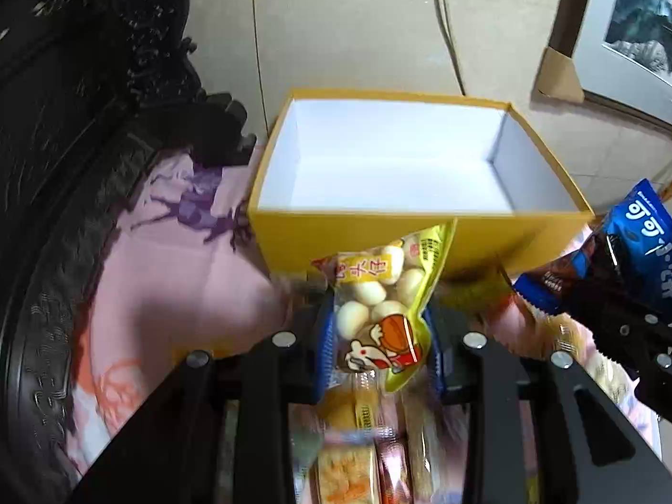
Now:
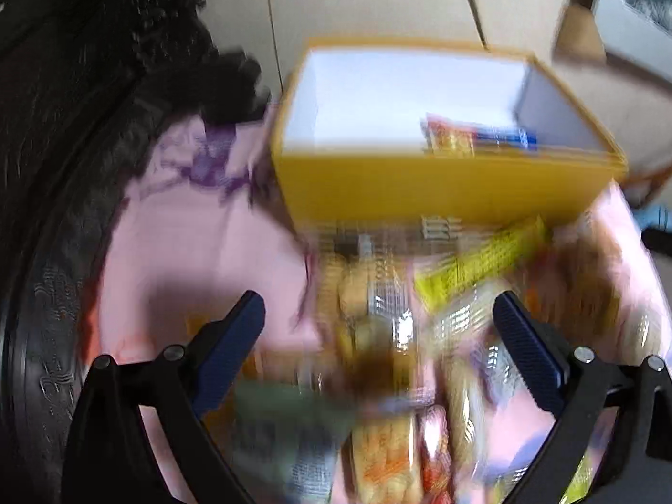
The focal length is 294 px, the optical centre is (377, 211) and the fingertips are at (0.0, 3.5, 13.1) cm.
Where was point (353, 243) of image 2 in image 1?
[322, 291]
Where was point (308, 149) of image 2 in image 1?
[282, 205]
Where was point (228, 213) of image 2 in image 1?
[212, 253]
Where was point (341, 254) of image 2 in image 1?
[312, 301]
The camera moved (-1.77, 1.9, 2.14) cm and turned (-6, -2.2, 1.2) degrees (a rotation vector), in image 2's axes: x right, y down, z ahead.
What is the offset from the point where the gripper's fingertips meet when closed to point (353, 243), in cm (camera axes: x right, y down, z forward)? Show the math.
Match in image 1: (322, 291)
Lens distortion: too large to triangulate
Depth by eye ≈ 22.3 cm
Right of the camera = (x - centre x) · depth / focal length = (353 - 377) · 22.3 / 294 = -1.8 cm
Down from the camera = (y - centre y) · depth / focal length = (243 - 211) · 22.3 / 294 = 2.4 cm
From the fingertips = (right, down, depth) - fingertips = (-1.8, 2.4, 22.3) - (0.0, 3.5, 13.1) = (-1.8, -1.1, 9.2) cm
If I closed now, would that point be between the fingertips? no
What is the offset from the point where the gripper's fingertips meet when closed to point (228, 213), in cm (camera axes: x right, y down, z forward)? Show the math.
Match in image 1: (212, 253)
Lens distortion: too large to triangulate
Depth by eye ≈ 30.4 cm
Right of the camera ≈ -16.9 cm
Down from the camera ≈ 0.3 cm
From the fingertips = (right, down, depth) - fingertips = (-16.9, 0.3, 30.4) - (0.0, 3.5, 13.1) = (-16.9, -3.2, 17.3) cm
If I closed now, would that point be between the fingertips? no
